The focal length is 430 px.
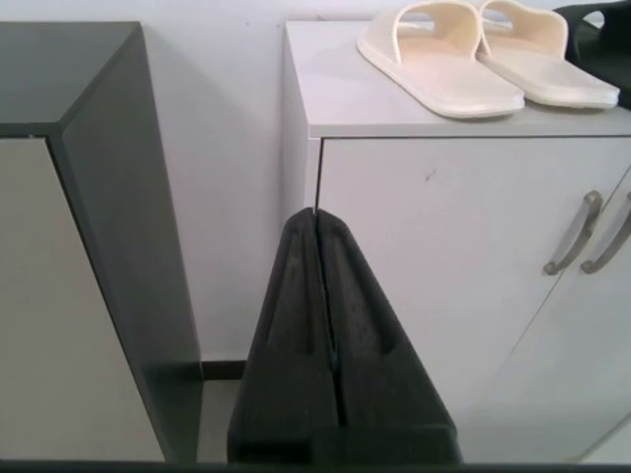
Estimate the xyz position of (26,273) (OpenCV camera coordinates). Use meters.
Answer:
(-0.244, 0.032, 0.340)

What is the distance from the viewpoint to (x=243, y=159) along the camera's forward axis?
0.601 meters

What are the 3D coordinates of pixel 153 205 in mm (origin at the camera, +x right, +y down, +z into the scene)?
(-203, -38, 519)

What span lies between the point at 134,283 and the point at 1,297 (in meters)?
0.119

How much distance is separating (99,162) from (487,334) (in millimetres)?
424

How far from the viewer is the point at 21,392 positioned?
438 mm

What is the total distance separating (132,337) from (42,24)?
35.8cm

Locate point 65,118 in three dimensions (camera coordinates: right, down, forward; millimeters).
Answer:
(-177, -83, 288)

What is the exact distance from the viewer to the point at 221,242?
2.225 feet

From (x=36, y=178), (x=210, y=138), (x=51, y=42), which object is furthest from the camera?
(x=210, y=138)

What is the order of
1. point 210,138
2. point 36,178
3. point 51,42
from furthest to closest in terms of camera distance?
point 210,138, point 51,42, point 36,178

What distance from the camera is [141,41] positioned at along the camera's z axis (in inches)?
18.78

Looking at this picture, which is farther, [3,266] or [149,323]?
[149,323]

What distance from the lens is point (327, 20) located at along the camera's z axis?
19.80 inches

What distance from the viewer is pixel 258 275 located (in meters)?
0.736

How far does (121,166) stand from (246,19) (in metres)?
0.233

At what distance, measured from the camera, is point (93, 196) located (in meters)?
0.334

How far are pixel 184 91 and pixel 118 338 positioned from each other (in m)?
0.313

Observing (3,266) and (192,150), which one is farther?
(192,150)

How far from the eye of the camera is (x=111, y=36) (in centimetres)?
42.3

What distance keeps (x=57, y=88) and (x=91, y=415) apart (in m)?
0.376

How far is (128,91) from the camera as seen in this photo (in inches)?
16.88

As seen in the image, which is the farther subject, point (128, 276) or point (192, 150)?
point (192, 150)
